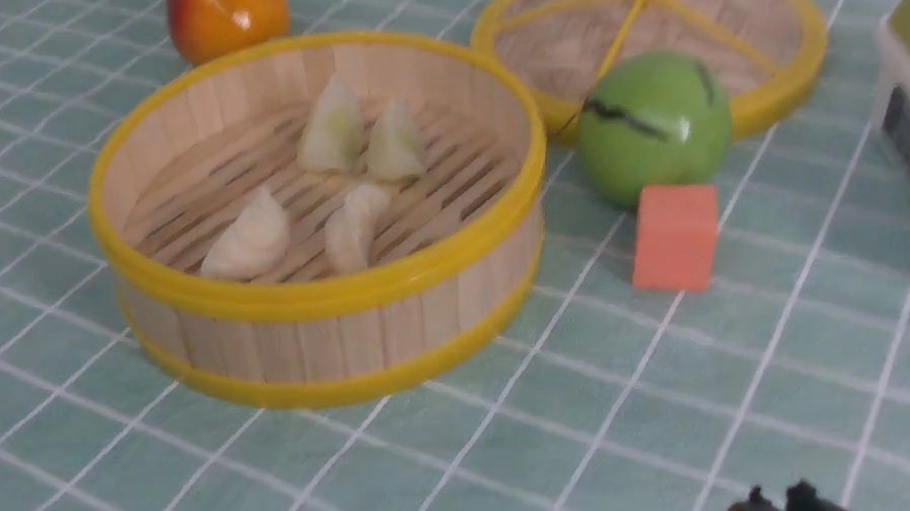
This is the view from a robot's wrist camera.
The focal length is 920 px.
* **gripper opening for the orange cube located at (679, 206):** 3.6 cm.
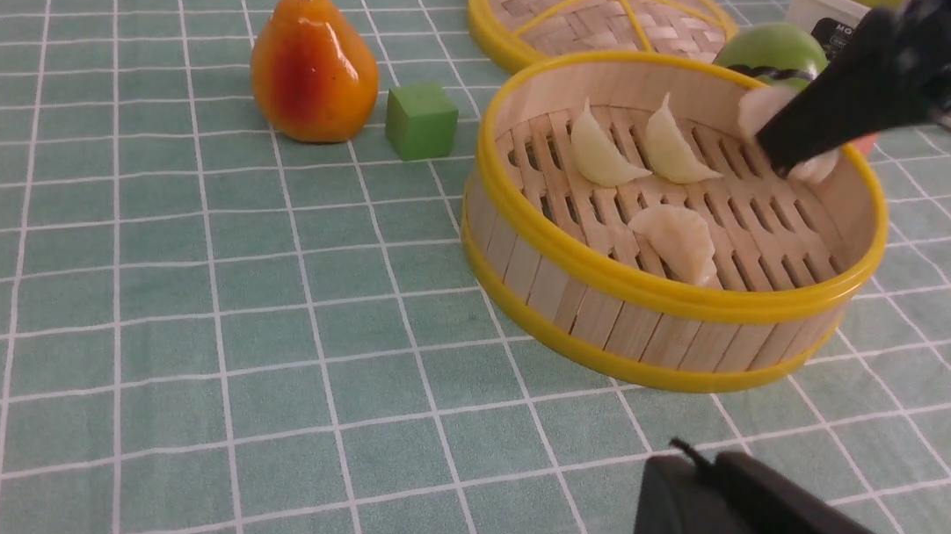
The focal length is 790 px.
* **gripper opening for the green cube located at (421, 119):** 4.6 cm.
